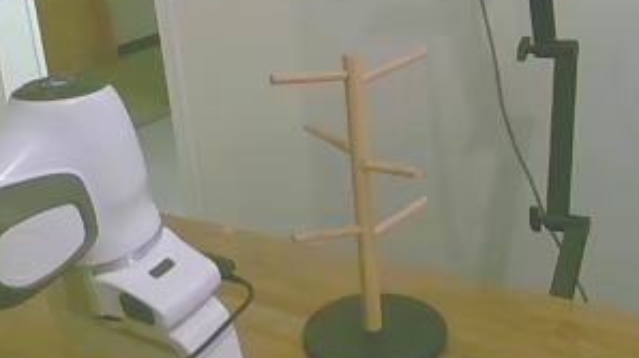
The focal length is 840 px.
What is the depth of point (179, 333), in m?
0.607
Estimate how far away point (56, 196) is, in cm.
56.2
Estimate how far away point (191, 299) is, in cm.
60.9
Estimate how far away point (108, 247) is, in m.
0.617
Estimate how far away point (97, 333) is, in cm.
70.9
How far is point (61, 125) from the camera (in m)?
0.579
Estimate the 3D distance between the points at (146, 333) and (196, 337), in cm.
6.3
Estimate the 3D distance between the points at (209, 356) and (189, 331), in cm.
2.4
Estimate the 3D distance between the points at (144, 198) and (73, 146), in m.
0.078
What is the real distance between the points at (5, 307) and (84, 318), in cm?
15.9
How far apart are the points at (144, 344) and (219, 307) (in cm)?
7.6
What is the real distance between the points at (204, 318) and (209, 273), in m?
0.033
